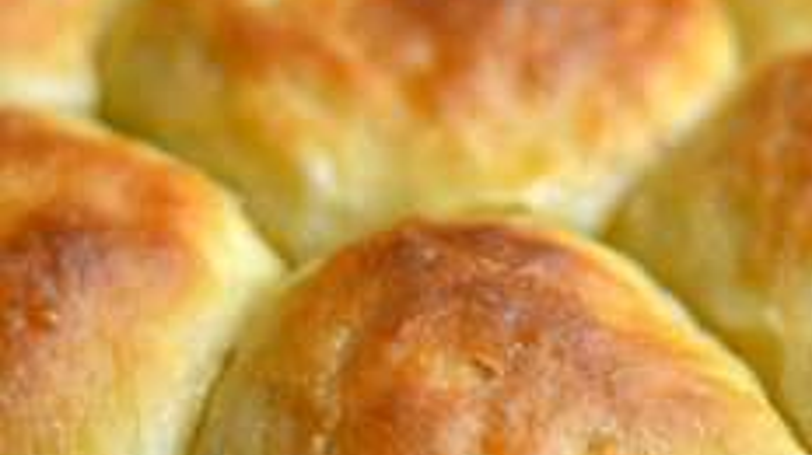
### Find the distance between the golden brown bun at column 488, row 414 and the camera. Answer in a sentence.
I'd say 52.1 centimeters.

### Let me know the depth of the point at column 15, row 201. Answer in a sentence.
The point at column 15, row 201 sits about 54.7 centimeters away.

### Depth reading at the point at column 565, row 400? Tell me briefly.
Close to 52.2 centimeters.

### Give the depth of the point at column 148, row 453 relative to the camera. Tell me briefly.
About 53.3 centimeters from the camera.

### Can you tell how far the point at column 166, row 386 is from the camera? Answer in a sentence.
The camera is 53.7 centimeters from the point at column 166, row 386.

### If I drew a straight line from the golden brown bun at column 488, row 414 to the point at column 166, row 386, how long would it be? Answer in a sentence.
The distance is about 4.2 centimeters.

